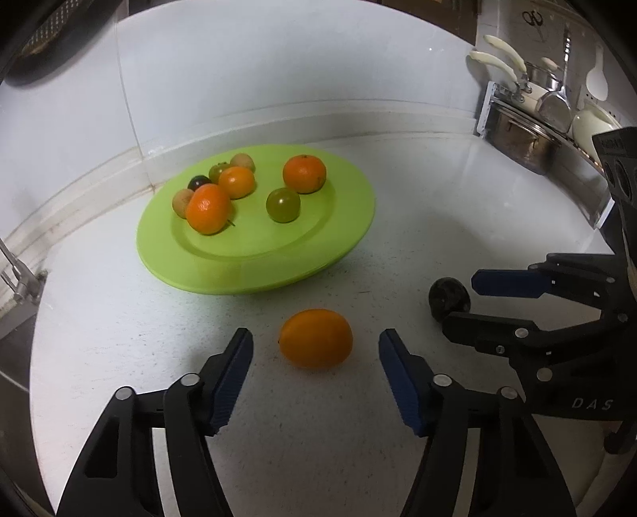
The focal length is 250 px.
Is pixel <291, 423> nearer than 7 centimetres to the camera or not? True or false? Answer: false
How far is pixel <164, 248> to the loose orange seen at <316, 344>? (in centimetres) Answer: approximately 13.9 centimetres
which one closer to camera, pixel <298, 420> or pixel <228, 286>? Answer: pixel <298, 420>
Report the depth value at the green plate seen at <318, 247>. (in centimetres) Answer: approximately 16.5 centimetres
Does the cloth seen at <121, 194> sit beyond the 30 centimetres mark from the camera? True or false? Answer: can't see any cloth
